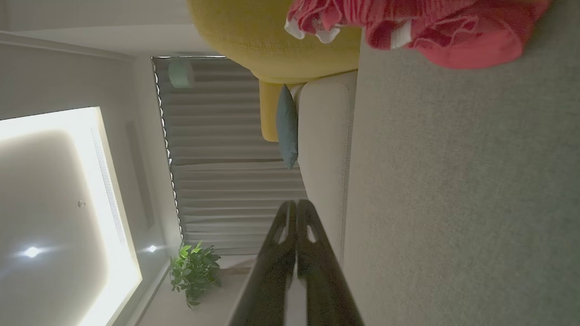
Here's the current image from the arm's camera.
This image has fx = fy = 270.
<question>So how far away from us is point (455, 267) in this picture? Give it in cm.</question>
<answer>It's roughly 16.8 centimeters from the lens.</answer>
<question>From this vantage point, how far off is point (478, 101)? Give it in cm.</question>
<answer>Approximately 15.4 centimeters.</answer>
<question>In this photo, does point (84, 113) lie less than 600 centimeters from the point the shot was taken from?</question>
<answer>Yes</answer>
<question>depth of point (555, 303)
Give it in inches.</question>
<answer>Its depth is about 4.2 inches.</answer>
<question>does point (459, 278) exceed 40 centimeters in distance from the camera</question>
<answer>No</answer>
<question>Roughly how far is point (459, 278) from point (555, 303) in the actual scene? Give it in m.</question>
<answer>Around 0.059 meters.</answer>
